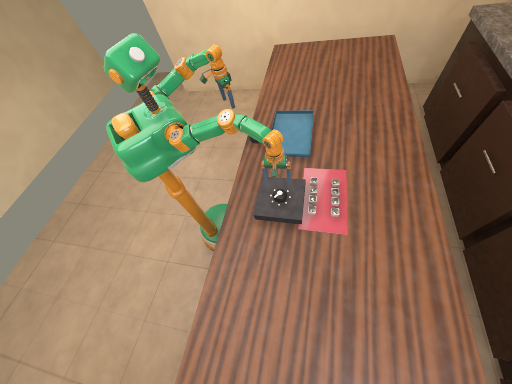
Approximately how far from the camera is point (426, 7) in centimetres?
202.4

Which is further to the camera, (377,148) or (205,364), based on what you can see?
(377,148)

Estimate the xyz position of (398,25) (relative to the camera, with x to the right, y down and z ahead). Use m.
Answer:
(1.421, -1.660, 2.174)

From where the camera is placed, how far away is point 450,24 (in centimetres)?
209.3

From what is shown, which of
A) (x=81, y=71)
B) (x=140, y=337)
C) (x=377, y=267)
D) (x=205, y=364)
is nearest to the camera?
(x=205, y=364)

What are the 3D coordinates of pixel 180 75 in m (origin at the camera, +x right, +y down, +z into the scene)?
(-0.355, -0.548, 1.025)

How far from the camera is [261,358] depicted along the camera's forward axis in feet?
2.48

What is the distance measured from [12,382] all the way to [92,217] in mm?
1338

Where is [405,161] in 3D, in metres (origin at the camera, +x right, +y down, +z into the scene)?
(0.740, -0.151, 1.080)

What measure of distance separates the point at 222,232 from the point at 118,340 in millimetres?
1409

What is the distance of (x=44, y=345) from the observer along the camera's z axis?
170.8 cm

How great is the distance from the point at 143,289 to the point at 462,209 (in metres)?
2.53

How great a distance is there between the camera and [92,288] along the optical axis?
189.4 centimetres

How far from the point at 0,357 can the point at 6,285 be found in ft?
2.08

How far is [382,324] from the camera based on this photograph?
0.75 metres

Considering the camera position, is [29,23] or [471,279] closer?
[471,279]

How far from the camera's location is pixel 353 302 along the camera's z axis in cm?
80.1

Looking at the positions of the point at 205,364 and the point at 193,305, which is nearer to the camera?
the point at 205,364

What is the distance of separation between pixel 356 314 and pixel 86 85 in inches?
175.05

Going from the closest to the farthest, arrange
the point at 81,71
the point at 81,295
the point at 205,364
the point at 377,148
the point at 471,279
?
the point at 205,364 < the point at 377,148 < the point at 471,279 < the point at 81,295 < the point at 81,71

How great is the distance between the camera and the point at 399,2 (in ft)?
6.66

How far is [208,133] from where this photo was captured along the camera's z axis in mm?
828

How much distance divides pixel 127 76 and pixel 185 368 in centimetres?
101.2
